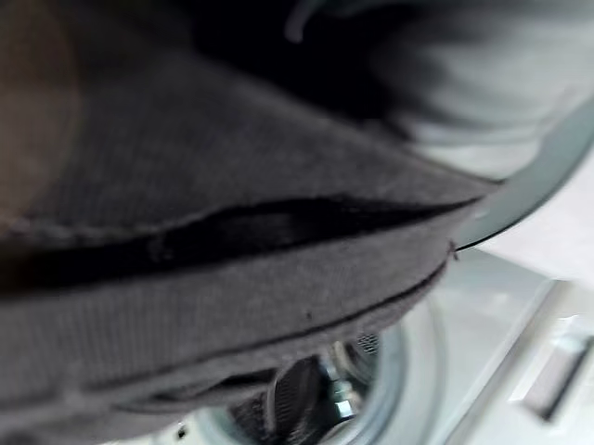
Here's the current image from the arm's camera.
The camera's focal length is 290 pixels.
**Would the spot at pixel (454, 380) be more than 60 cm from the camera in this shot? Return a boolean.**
false

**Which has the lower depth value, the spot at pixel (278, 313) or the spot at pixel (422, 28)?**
spot at pixel (422, 28)

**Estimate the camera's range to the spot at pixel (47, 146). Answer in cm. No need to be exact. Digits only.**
4

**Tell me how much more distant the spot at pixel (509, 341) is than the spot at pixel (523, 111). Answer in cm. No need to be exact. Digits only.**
28

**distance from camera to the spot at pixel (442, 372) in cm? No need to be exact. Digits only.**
34

